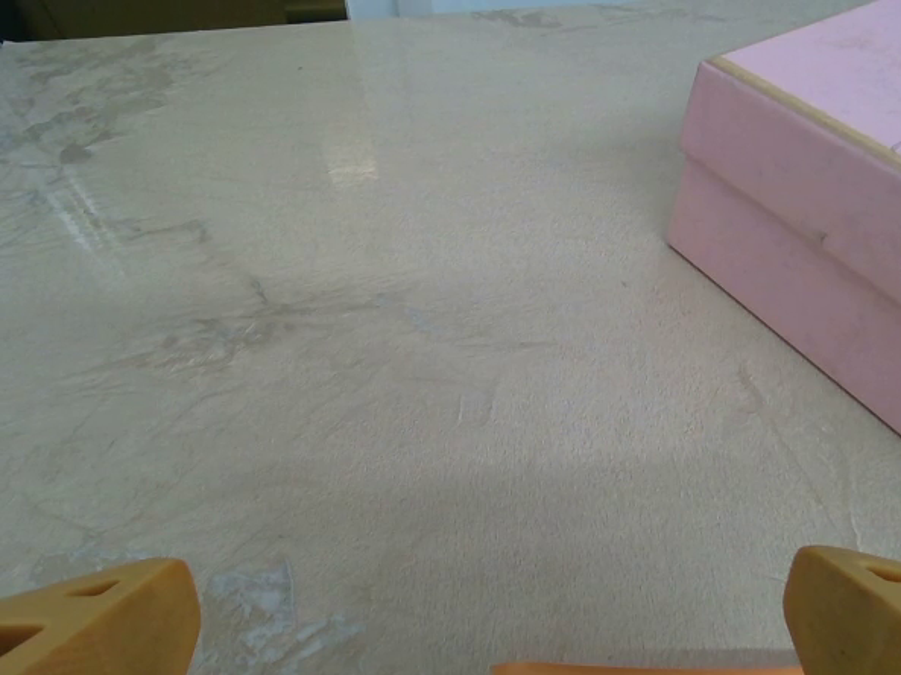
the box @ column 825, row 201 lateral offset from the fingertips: 0.094m right
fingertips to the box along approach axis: 0.096m
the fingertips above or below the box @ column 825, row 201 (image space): Below
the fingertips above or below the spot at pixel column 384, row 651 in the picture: Above
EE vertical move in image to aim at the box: Up
